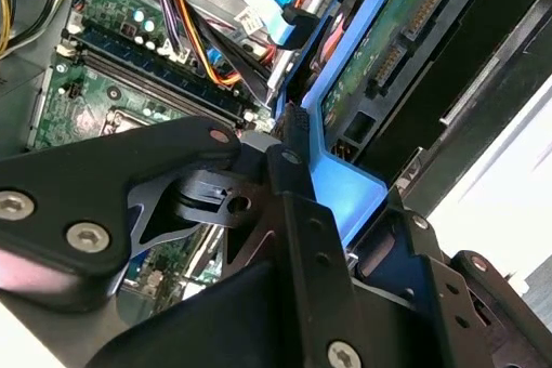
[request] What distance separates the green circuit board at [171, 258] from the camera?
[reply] about 0.445 m
